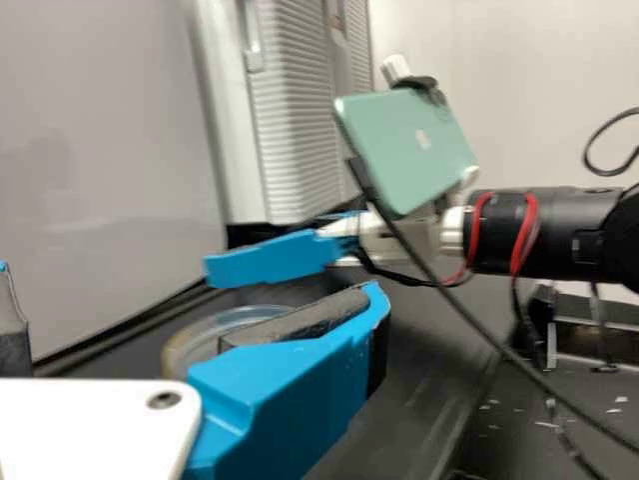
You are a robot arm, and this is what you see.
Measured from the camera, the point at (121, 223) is 39 cm away.
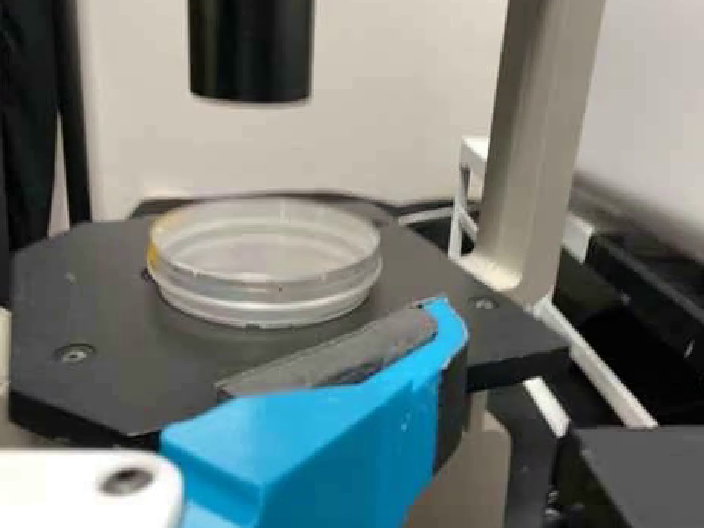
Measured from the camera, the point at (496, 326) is 27 cm away.
